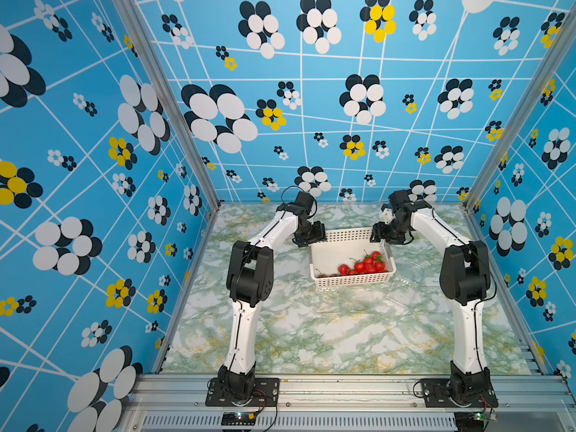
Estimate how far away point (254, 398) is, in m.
0.738
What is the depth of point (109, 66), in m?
0.660
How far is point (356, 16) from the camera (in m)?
0.736
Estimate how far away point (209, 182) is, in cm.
116.8
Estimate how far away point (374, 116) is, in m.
0.953
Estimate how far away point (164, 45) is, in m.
0.779
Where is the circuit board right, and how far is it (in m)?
(466, 421), 0.715 m
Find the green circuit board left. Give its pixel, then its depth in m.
(239, 418), 0.736 m
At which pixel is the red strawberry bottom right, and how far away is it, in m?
(379, 267), 0.985 m
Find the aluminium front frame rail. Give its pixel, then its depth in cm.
(156, 403), 73.9 cm
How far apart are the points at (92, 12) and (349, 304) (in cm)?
103.6
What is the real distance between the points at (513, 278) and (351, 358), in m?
0.655
